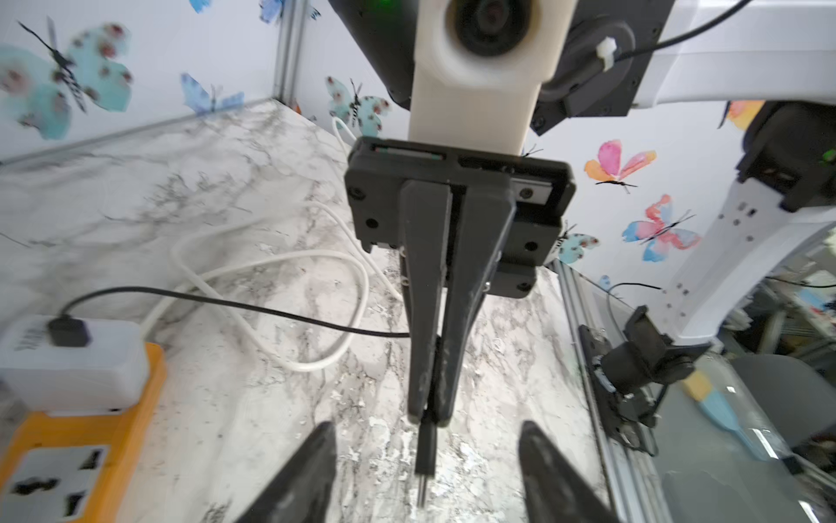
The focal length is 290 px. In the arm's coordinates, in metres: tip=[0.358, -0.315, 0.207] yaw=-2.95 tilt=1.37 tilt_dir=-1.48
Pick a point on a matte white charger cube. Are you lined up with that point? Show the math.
Matte white charger cube: at (88, 380)
Spot straight below the gripper: (422, 432)
Offset right in the picture ≈ -0.143 m
Offset up in the picture ≈ 0.044 m
Picture right, in the arm's axes = (cos(yaw), sin(yaw)) = (cos(-2.95), sin(-2.95)) = (-0.982, -0.190)
Picture up, in the arm's axes = (-sin(yaw), cos(yaw)) = (0.190, -0.982)
Move = offset right × picture right + offset up × picture up = -0.143 × (-0.982, -0.190) + 0.044 × (0.190, -0.982) = (0.149, -0.016) m
Target = tip + move = (0.358, -0.315) + (0.149, -0.016) = (0.507, -0.331) m
Length of the move = √(0.149² + (-0.016)²) = 0.150 m
Lined up (within 0.02 m)? 0.150 ≥ 0.02, so no
